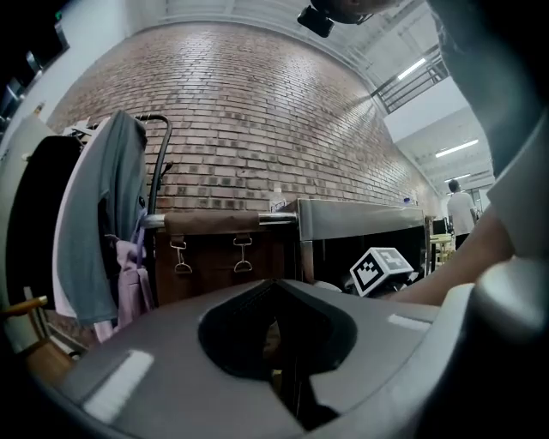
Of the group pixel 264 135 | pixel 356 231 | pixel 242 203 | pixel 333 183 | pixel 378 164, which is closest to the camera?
pixel 356 231

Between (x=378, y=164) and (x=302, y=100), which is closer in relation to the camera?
(x=302, y=100)

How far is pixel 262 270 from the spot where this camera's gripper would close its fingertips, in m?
0.129

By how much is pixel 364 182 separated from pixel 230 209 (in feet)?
3.886

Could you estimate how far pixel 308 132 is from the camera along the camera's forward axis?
2.918 feet

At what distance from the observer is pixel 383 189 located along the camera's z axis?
1203mm

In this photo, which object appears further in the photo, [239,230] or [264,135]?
[264,135]

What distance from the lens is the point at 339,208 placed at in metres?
0.251

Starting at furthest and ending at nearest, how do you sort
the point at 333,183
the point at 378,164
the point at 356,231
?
the point at 378,164 > the point at 333,183 > the point at 356,231

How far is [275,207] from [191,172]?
483 mm

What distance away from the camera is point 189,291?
189 millimetres

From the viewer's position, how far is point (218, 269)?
20.2 centimetres

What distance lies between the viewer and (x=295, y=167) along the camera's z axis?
796mm

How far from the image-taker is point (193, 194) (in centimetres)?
57.5

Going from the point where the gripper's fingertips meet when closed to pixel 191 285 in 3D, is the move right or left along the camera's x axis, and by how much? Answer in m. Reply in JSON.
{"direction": "left", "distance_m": 0.154}

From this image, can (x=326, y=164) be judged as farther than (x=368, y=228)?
Yes

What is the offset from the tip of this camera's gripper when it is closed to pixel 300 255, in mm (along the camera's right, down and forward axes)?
(38, 14, 112)

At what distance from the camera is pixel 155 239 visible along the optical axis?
194 millimetres

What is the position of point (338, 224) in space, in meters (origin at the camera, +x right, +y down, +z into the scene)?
(0.128, 0.013, 0.245)

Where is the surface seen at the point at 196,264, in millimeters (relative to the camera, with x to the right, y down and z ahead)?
(-132, 78, 191)

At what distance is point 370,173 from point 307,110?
879 millimetres

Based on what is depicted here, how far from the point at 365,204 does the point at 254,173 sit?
57.8 cm

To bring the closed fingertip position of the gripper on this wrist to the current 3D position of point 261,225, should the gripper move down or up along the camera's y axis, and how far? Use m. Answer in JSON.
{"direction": "up", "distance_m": 0.041}

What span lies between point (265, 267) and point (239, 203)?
1.572ft

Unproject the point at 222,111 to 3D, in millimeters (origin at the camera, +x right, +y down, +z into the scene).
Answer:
(-338, -692, 669)

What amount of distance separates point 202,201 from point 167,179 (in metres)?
0.228

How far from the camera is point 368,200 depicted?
3.415 feet
